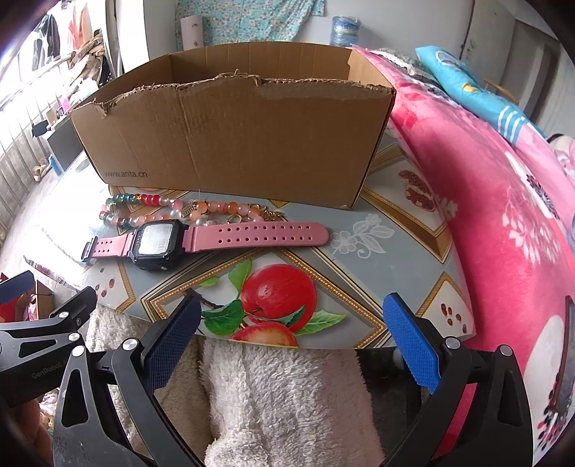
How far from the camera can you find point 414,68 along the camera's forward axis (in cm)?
49.0

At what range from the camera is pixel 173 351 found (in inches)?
2.89

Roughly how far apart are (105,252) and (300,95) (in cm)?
18.9

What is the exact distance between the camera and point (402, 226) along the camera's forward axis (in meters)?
0.179

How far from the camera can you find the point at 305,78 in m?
0.266

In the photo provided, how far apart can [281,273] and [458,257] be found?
0.164 m

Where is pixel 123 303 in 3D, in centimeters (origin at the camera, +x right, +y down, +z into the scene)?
(-12.4, 4.9, 11.9)

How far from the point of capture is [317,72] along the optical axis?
0.257 metres

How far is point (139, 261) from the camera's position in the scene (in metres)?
0.131

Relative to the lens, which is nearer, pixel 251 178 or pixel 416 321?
pixel 416 321

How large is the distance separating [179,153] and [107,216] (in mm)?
104

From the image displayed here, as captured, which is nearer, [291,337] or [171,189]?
[291,337]

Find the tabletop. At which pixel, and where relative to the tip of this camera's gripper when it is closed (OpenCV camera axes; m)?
(395, 273), offset (0.075, -0.008, 0.023)

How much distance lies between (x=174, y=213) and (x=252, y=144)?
0.089m

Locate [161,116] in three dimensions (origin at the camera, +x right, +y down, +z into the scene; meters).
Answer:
(-0.097, -0.087, 0.122)

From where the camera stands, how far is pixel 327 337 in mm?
124

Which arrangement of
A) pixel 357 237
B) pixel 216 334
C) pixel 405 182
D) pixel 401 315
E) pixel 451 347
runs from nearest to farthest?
pixel 451 347 → pixel 401 315 → pixel 216 334 → pixel 357 237 → pixel 405 182

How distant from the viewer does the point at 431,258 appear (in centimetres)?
16.2
